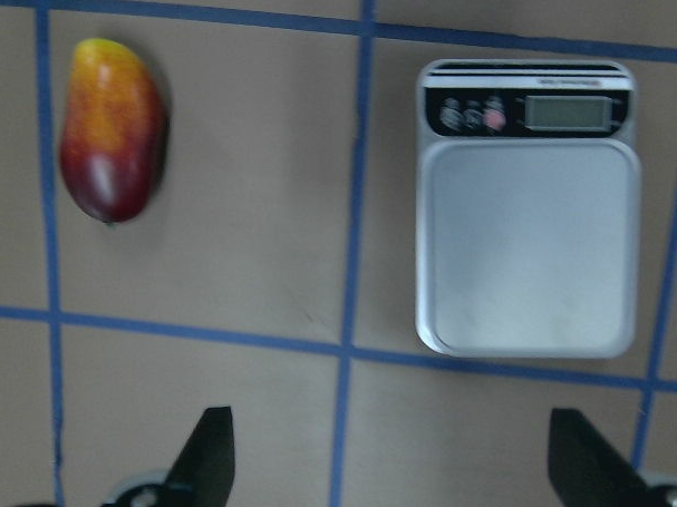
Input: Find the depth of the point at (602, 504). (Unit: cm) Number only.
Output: 10.7
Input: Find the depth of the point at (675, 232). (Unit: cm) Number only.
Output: 40.0
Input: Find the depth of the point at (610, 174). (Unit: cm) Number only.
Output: 35.8
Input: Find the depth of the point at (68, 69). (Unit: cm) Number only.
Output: 38.6
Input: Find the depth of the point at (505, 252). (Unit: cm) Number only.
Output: 37.0
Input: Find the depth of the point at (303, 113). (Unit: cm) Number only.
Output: 38.9
